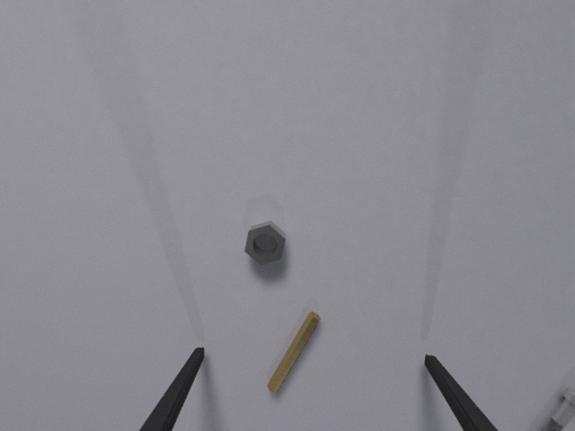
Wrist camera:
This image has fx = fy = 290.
Estimate the real-world distance between the nut @ (262, 253) and the bolt @ (562, 412).
a) 6 centimeters
b) 17 centimeters
c) 10 centimeters
b) 17 centimeters
What's the depth of the nut @ (262, 253) in this frame?
a) 22 centimeters
b) 13 centimeters
b) 13 centimeters
The point at (152, 65) and the point at (377, 367): which is further from the camera?
a) the point at (152, 65)
b) the point at (377, 367)
b) the point at (377, 367)
